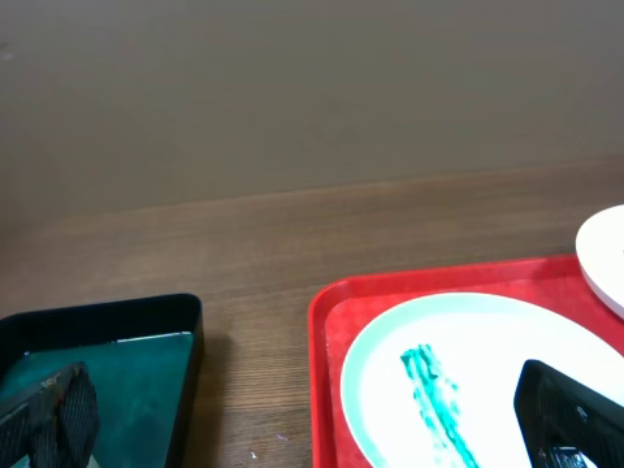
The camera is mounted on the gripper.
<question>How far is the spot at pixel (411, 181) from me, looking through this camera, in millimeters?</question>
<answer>608 millimeters</answer>
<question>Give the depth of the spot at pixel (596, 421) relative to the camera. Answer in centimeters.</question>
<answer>6.7 centimeters</answer>
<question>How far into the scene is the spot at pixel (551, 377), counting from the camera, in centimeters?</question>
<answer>8.1 centimeters</answer>
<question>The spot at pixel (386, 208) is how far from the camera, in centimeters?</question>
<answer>54.3 centimeters</answer>
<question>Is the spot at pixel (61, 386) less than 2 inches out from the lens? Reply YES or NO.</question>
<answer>NO</answer>
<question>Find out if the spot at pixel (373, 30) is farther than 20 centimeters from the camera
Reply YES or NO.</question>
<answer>YES</answer>
